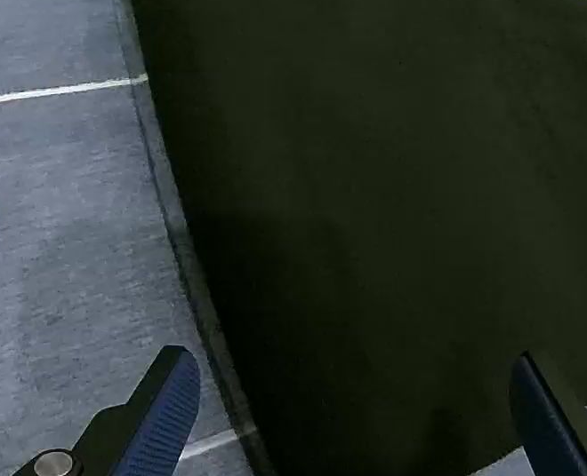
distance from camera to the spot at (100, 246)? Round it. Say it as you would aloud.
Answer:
Six inches
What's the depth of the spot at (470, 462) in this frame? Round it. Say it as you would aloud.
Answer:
Six inches
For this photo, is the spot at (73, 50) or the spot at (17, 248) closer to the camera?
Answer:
The spot at (17, 248)
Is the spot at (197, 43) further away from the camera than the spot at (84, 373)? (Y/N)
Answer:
Y
